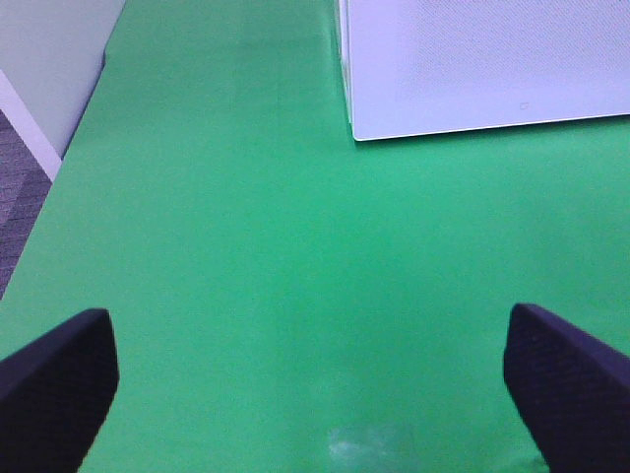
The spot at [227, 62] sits 70.3 cm from the camera.
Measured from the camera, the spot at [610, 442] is 8.4 cm away.
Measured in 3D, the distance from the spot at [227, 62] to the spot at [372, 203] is 34.6 cm.
